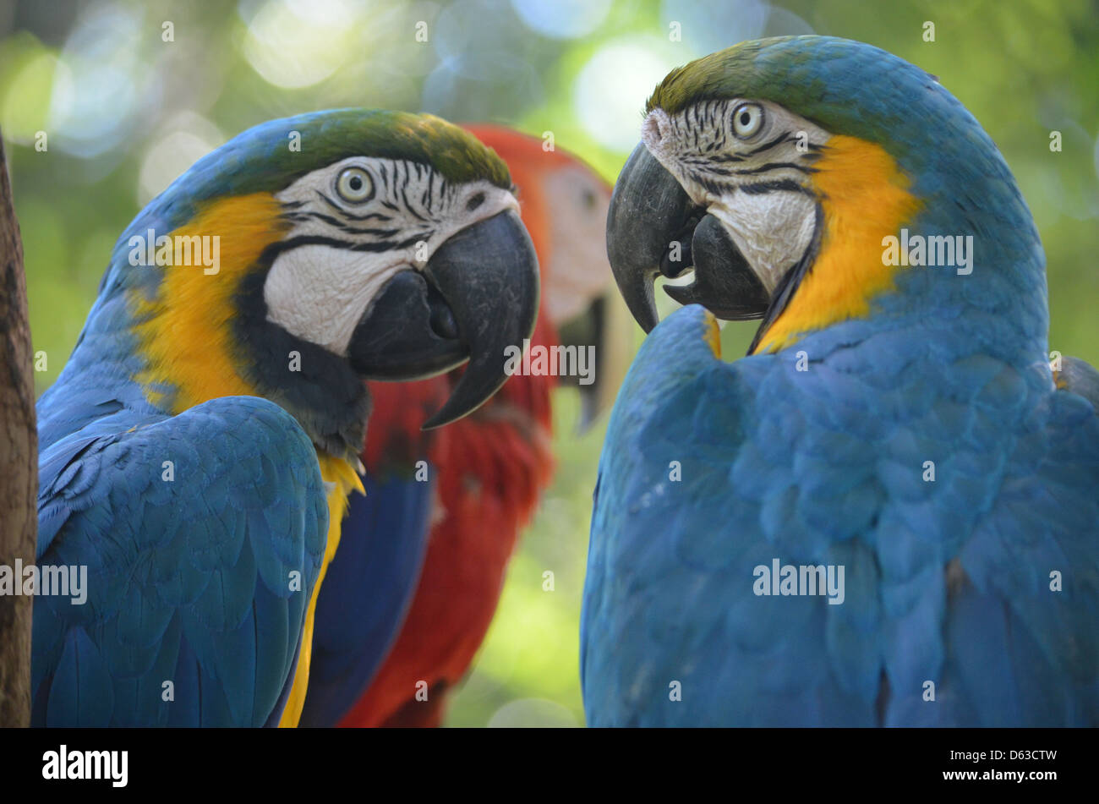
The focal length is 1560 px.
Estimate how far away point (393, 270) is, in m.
0.54
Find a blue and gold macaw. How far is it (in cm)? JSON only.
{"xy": [256, 404], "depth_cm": 48.8}
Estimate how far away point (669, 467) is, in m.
0.45
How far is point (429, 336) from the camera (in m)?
0.54
